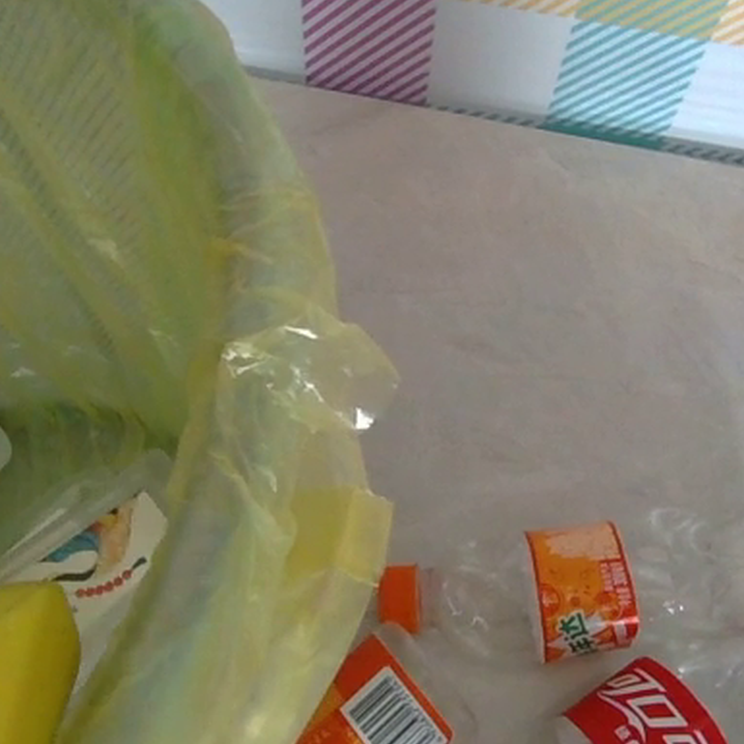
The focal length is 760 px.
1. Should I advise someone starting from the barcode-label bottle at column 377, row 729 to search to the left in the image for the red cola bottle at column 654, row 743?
no
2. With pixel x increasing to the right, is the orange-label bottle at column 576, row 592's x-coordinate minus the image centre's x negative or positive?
positive
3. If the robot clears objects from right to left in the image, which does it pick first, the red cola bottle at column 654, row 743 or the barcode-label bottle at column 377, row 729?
the red cola bottle
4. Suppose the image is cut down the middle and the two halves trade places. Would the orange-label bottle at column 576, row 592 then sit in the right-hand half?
no
